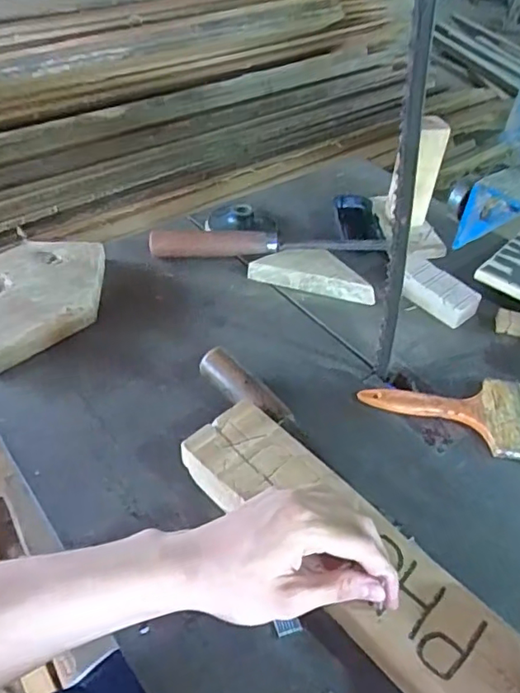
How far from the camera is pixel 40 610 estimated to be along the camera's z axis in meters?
0.334

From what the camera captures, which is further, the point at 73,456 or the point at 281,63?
the point at 281,63

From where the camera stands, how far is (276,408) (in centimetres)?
49.4

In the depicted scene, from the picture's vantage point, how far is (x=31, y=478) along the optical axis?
0.473 metres

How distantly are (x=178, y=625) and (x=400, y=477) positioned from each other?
20.9cm

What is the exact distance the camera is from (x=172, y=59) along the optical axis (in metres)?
1.502

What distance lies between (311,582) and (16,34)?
57.72 inches

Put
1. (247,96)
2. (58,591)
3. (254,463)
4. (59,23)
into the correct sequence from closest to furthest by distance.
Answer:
(58,591) < (254,463) < (59,23) < (247,96)

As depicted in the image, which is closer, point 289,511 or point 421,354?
point 289,511

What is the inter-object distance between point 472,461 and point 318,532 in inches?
8.23

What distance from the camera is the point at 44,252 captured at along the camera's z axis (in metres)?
0.644

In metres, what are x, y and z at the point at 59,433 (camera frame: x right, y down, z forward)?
(-0.174, 0.076, 0.505)

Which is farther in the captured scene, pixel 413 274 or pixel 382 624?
pixel 413 274

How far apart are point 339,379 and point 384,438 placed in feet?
0.270

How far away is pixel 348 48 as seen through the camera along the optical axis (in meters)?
1.699

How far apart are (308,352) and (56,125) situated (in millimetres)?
1136

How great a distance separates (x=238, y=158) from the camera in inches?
65.31

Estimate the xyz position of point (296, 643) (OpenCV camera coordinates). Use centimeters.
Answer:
(2.5, 20.0, 38.9)

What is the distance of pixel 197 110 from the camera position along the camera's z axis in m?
1.565

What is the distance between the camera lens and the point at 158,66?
4.894 ft

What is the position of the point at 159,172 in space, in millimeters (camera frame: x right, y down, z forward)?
(-272, -476, 1557)

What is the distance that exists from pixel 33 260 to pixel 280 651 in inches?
18.47

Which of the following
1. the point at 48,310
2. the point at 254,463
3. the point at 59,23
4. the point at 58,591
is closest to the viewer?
the point at 58,591
